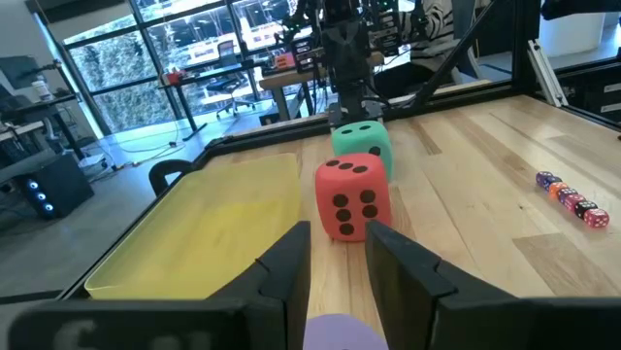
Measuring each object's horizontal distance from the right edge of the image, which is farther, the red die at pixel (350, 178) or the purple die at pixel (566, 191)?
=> the red die
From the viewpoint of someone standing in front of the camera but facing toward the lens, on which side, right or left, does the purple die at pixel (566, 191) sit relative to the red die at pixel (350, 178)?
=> left
